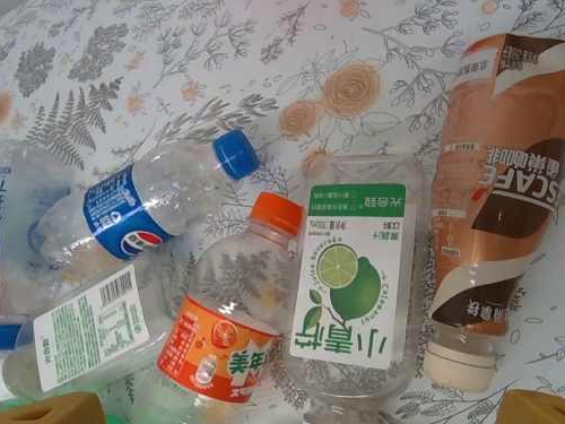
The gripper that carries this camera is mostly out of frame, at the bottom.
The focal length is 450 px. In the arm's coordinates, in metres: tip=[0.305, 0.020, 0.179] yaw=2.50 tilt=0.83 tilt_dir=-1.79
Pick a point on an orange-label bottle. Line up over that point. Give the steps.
Orange-label bottle: at (215, 356)
Spot straight below the gripper: (426, 392)
Gap right in the image ≈ -0.096 m
Gap up in the image ≈ 0.018 m
Image right, in the arm's axes = (cos(yaw), sin(yaw)) = (cos(2.50), sin(2.50)) = (-0.801, 0.598)
Image up, in the arm's axes = (-sin(yaw), cos(yaw)) = (-0.598, -0.801)
Move = gap right × image right + gap up × image up = -0.096 × (-0.801, 0.598) + 0.018 × (-0.598, -0.801) = (0.066, -0.072) m
Target = tip + move = (0.305, 0.020) + (0.066, -0.072) = (0.371, -0.052) m
Length of the move = √(0.066² + (-0.072)²) = 0.098 m
Lined up before moving (within 0.02 m)? 0.098 ≥ 0.02, so no
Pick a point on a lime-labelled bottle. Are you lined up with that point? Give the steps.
Lime-labelled bottle: at (350, 345)
Spot straight below the gripper: (426, 392)
Gap right in the image ≈ -0.028 m
Gap up in the image ≈ 0.023 m
Image right, in the arm's axes = (cos(yaw), sin(yaw)) = (cos(2.50), sin(2.50)) = (-0.801, 0.598)
Image up, in the arm's axes = (-sin(yaw), cos(yaw)) = (-0.598, -0.801)
Move = gap right × image right + gap up × image up = -0.028 × (-0.801, 0.598) + 0.023 × (-0.598, -0.801) = (0.009, -0.035) m
Target = tip + move = (0.305, 0.020) + (0.009, -0.035) = (0.314, -0.015) m
Length of the move = √(0.009² + (-0.035)²) = 0.036 m
Lined up (within 0.02 m)? 0.036 ≥ 0.02, so no
